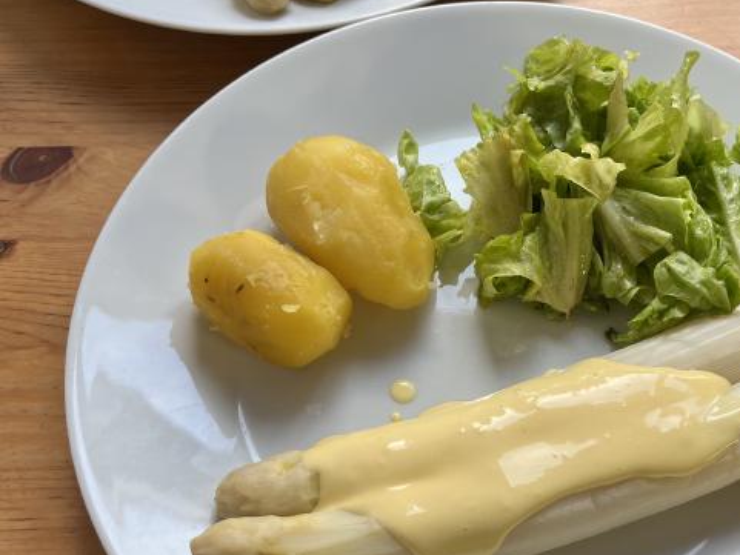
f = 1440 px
[request] Tell me the width of the boiled potato seen at (353, 219) in the real world. (Unit: millimetres) Answer in a sentence.
[reply] The real-world width of the boiled potato seen at (353, 219) is close to 38 mm.
[request] How big is the boiled potato seen at (353, 219) along its longest side? (Unit: millimetres) Answer in a sentence.
[reply] The overall length of the boiled potato seen at (353, 219) works out to 64 mm.
[request] Can you tell how far the boiled potato seen at (353, 219) is from the camera? (Unit: millimetres) Answer in a sentence.
[reply] The boiled potato seen at (353, 219) has a depth from the camera of 457 mm.
